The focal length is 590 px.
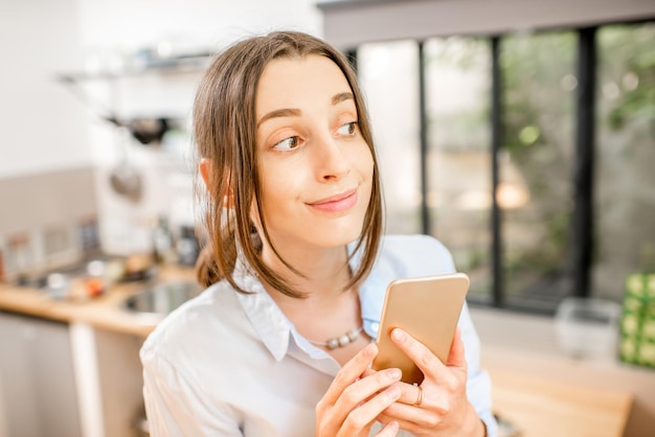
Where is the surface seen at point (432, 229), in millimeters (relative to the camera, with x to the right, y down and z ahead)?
(462, 48, 2574)

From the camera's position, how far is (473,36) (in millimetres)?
2135

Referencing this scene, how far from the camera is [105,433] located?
2.53 meters

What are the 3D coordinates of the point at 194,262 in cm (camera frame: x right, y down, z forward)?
(-68, 23, 297)

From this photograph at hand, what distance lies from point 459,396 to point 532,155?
175 centimetres

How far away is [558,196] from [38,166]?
257cm

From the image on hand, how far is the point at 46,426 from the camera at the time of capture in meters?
2.71

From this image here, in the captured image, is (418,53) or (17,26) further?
(17,26)

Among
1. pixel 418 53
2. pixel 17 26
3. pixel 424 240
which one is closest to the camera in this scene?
pixel 424 240

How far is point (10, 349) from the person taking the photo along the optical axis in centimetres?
266

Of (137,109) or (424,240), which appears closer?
(424,240)

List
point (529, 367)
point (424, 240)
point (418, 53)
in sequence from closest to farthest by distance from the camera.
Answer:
point (424, 240), point (529, 367), point (418, 53)

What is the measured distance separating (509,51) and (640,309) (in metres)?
1.07

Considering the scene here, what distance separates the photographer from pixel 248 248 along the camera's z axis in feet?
2.81

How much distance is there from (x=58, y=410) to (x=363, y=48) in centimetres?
210

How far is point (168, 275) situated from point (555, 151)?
1.91m

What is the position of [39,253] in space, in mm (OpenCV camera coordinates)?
(-1524, 185, 3100)

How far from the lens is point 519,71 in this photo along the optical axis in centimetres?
229

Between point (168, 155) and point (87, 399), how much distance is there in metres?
1.25

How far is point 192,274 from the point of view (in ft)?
9.63

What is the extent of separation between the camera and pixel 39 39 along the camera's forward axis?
10.0ft

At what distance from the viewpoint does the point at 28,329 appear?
2.63 metres
